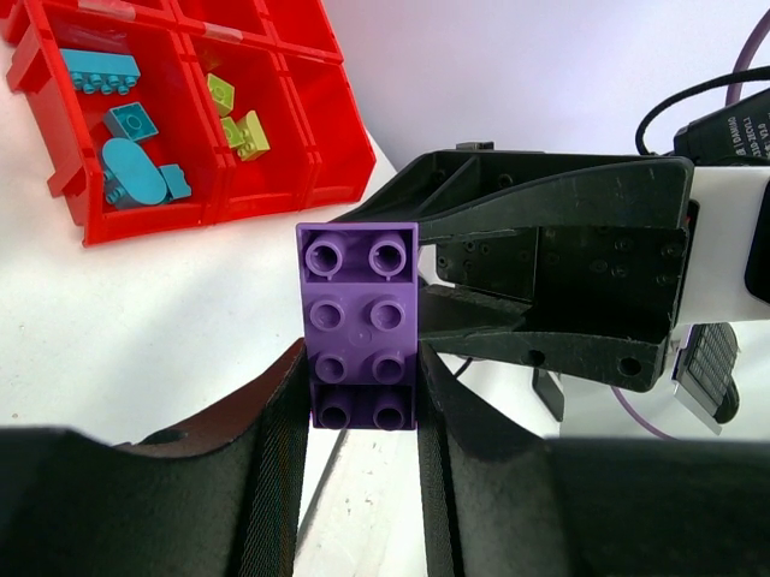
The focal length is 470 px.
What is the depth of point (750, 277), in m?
0.16
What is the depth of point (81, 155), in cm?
33.4
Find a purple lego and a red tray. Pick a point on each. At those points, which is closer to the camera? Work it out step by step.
Purple lego: at (356, 267), depth ≈ 13.0 cm
Red tray: at (282, 59), depth ≈ 51.8 cm
Comparison: 13.0 < 51.8
Answer: purple lego
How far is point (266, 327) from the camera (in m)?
0.52
